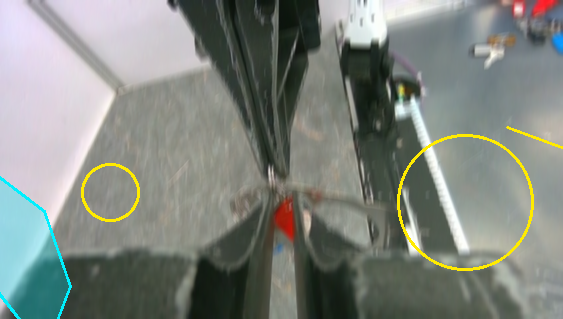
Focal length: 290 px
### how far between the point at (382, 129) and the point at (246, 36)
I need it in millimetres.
470

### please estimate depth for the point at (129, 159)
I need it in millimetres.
714

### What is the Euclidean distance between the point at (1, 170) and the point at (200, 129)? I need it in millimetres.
420

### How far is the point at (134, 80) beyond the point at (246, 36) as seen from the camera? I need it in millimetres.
815

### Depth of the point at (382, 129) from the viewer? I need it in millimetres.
545

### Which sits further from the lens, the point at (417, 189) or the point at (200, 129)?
point at (200, 129)

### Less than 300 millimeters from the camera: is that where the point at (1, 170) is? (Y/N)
N.

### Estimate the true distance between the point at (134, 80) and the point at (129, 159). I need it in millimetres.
358

